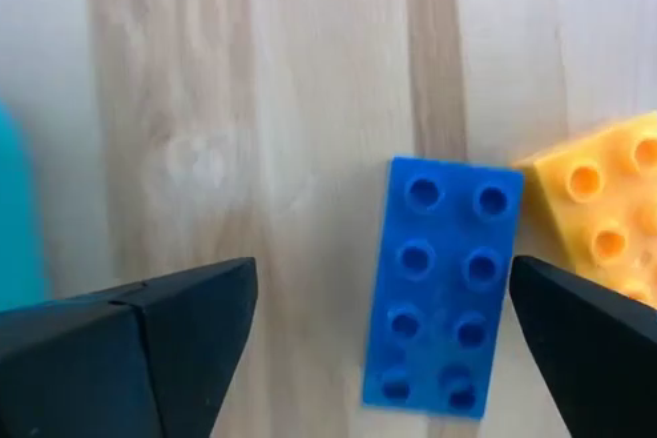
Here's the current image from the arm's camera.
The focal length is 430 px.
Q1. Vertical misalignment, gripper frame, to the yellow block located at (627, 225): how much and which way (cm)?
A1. Go 1.6 cm up.

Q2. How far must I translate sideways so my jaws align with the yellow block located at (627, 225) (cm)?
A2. For the yellow block located at (627, 225): 5.6 cm to the right.

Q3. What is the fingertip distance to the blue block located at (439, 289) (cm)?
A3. It's 1.5 cm.

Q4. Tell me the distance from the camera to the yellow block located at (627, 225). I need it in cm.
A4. I'd estimate 10.0 cm.

